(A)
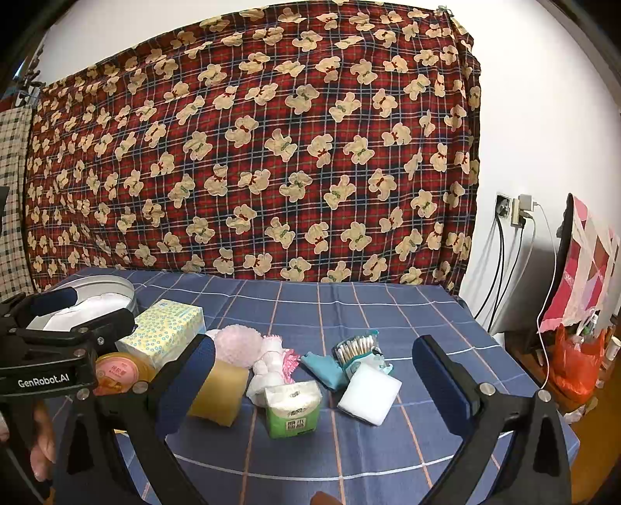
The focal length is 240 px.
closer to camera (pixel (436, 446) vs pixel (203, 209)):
pixel (436, 446)
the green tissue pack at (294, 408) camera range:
0.181 metres
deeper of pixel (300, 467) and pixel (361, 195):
pixel (361, 195)
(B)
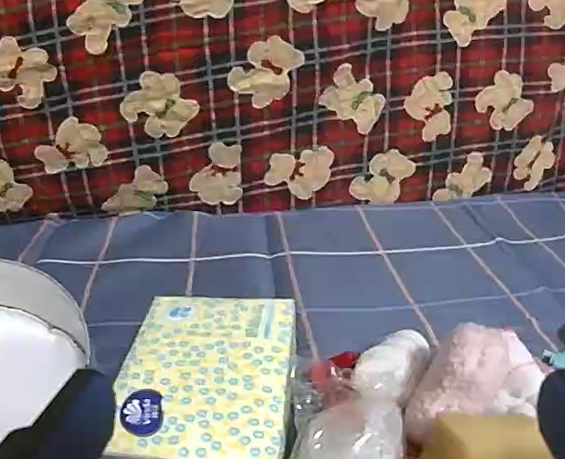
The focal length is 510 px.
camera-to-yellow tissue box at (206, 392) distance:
0.239 metres
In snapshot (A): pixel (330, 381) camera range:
0.272 metres
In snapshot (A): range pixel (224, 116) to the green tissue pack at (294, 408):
0.559 metres
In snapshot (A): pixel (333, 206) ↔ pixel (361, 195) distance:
0.074 metres
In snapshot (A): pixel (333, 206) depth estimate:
0.552 metres
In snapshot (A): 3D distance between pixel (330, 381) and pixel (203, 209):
0.467 metres
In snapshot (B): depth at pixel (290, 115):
0.518 metres
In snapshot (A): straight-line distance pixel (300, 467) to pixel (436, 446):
0.147 metres
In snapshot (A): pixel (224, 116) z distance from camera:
0.434 metres
